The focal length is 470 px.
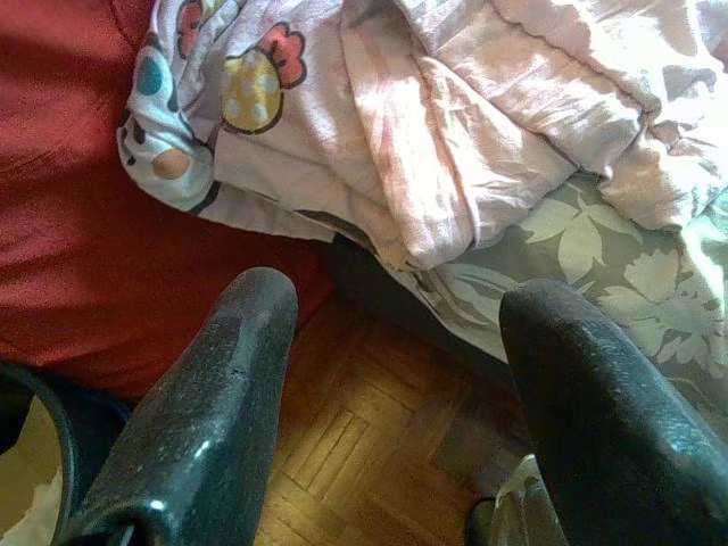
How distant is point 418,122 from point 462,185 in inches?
2.38

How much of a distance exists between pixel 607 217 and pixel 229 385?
33.2 centimetres

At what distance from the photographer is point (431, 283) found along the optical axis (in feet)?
1.585

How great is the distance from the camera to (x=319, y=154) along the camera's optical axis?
37.4 cm

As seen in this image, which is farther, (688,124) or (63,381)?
(63,381)

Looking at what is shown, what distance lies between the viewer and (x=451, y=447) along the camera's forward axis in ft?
2.205

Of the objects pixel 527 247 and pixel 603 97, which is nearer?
pixel 603 97

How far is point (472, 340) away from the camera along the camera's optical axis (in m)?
0.516

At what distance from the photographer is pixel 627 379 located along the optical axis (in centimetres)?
6.2

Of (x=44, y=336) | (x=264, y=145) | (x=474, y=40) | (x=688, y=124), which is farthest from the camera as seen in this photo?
(x=44, y=336)

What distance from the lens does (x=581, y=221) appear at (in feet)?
1.095

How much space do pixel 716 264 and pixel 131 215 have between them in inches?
19.86

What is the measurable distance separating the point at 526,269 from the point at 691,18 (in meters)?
0.200

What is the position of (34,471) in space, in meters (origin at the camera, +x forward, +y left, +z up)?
(0.582, 0.425, -0.255)

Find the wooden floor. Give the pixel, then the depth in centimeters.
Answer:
(375, 454), 68.3 centimeters

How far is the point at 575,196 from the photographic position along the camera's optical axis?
13.09 inches

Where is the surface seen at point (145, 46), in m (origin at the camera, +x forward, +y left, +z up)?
(0.368, 0.179, 0.185)

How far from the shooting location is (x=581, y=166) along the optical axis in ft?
1.040
